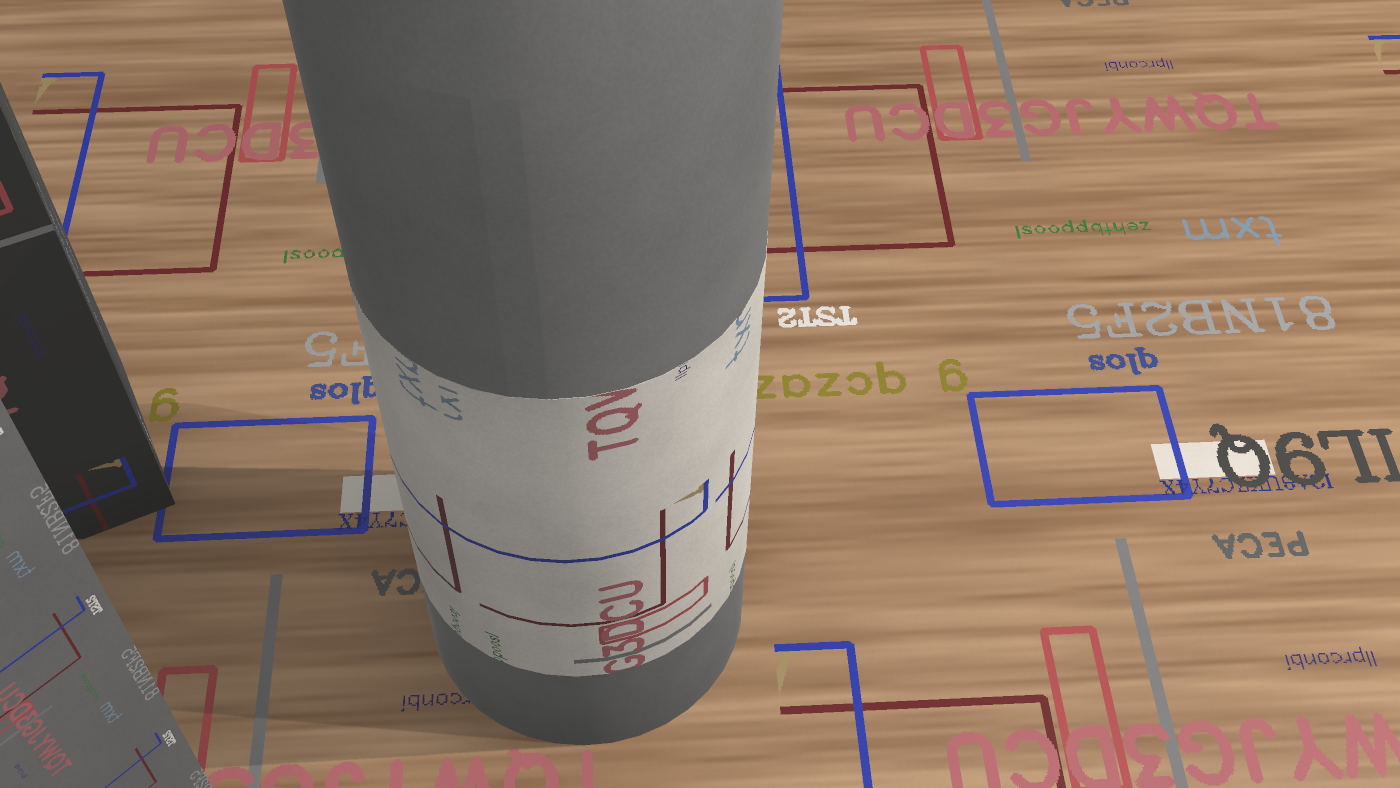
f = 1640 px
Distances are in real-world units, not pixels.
The distance of pixel (134,382) from pixel (106,683) is about 0.21 m.
The distance of pixel (513,487) from pixel (787,226) is about 0.24 m.
The distance of pixel (531,496) from pixel (701,481) is about 0.04 m.
The distance from the camera to pixel (787,226) is 0.55 m.
As far as I can tell, pixel (701,481) is 0.36 m from the camera.
Along the camera's viewing axis, pixel (106,683) is 0.32 m out.
